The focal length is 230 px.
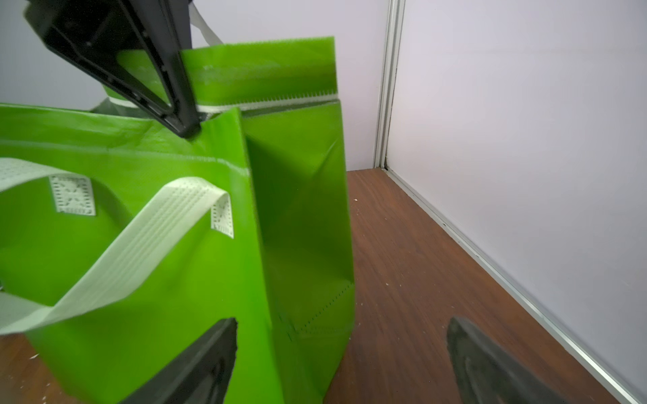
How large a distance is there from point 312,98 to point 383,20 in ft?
2.011

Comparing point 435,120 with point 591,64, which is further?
point 435,120

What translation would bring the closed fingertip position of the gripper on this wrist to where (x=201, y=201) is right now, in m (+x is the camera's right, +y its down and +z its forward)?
(-0.071, -0.051, 0.028)

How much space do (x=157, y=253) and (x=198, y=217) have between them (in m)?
0.034

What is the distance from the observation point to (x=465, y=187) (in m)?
0.435

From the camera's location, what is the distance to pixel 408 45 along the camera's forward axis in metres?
0.551

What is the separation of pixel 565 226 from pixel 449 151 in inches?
8.75

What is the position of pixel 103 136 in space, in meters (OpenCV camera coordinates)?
(-0.136, -0.037, 0.135)

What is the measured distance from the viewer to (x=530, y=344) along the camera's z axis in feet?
0.893

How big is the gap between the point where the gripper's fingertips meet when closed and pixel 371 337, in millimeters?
221

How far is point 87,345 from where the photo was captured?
170 millimetres

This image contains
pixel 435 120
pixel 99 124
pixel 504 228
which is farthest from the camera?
pixel 435 120

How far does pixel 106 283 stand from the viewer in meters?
0.129

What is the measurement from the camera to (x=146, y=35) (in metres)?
0.116

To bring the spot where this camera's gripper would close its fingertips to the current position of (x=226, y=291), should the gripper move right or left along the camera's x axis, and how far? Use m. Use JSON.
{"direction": "left", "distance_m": 0.065}

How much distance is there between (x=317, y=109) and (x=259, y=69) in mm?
36

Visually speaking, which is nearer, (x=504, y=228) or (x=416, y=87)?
(x=504, y=228)

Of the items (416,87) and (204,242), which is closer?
(204,242)

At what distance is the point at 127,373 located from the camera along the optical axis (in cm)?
17.6

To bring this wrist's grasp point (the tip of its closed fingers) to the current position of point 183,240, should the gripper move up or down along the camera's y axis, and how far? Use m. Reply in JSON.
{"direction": "up", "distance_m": 0.029}

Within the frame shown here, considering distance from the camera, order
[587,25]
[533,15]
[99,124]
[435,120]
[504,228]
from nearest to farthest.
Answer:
1. [99,124]
2. [587,25]
3. [533,15]
4. [504,228]
5. [435,120]

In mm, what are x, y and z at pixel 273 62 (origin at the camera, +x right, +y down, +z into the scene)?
(-30, -68, 117)

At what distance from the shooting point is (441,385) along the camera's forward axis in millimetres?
237

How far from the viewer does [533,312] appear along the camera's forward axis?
30.8 centimetres

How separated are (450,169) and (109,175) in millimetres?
503

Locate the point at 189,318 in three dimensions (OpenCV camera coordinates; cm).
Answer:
(-9.7, 7.4, 15.5)

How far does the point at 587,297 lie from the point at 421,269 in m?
0.193
